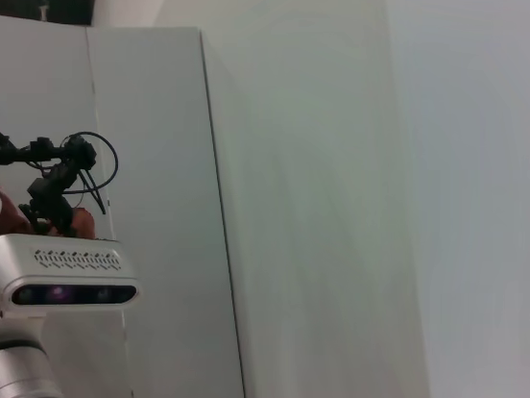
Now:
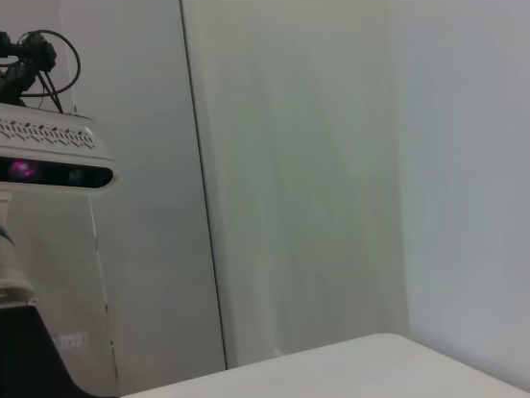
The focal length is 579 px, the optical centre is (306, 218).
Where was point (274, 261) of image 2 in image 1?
[297, 354]
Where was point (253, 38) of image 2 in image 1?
[278, 140]
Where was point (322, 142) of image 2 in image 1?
[342, 240]
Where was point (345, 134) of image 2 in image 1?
[364, 233]
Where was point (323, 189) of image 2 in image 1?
[344, 285]
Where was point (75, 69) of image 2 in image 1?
[113, 166]
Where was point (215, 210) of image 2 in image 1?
[241, 299]
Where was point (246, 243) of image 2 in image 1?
[270, 335]
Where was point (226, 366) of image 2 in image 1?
out of view
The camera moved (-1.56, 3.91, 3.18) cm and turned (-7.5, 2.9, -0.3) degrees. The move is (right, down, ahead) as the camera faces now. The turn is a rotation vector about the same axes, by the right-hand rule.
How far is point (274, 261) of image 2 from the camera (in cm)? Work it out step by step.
In image 1: (297, 354)
Lens distortion: small
Without the rotation = (297, 354) rotated by (7.5, -2.9, 0.3) degrees = (268, 276)
Disparity in y = 276 - 261 = 15 px
Pixels from centre = 276 - 218 = 58 px
Depth = (focal length * move down - pixels from centre * move ahead) / disparity = (579 * 3.91 - 58 * 3.18) / 15 = (2263.89 - 184.44) / 15 = 2079.45 / 15 = 138.6 cm
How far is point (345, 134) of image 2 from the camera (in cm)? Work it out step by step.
In image 1: (364, 233)
Lens distortion: small
Without the rotation = (364, 233) rotated by (7.5, -2.9, 0.3) degrees = (335, 157)
Disparity in y = 157 - 134 = 23 px
Pixels from centre = 157 - 218 = -61 px
Depth = (focal length * move down - pixels from centre * move ahead) / disparity = (579 * 3.91 - (-61) * 3.18) / 23 = (2263.89 - (-193.98)) / 23 = 2457.87 / 23 = 106.9 cm
